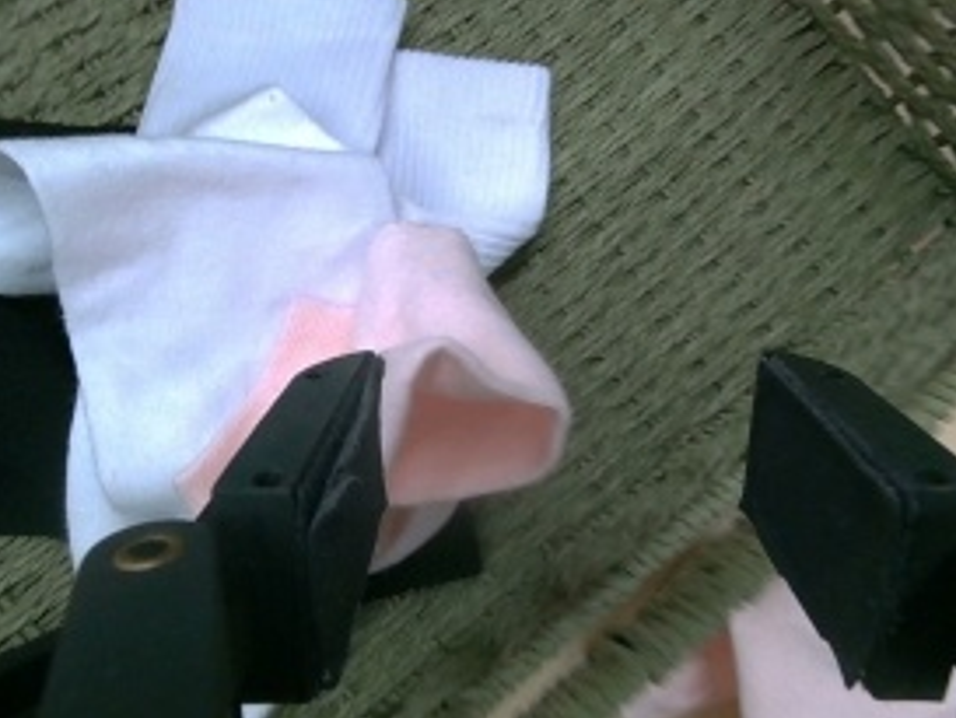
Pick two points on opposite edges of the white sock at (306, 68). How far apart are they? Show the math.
Actual size ≈ 6.7 cm
Edge pixels: (168, 48), (386, 80)
Size in the image = √((386 - 168)² + (80 - 48)²) = 220 px
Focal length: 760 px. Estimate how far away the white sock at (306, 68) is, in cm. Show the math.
Distance from the camera = focal length × actual size / size in the image = 760 × 6.7 / 220 = 23.1 cm
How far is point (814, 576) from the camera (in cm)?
8.5
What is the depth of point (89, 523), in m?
0.172
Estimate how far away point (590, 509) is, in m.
0.230
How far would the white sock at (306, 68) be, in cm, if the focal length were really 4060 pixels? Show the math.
Distance from the camera = focal length × actual size / size in the image = 4060 × 6.7 / 220 = 123.6 cm
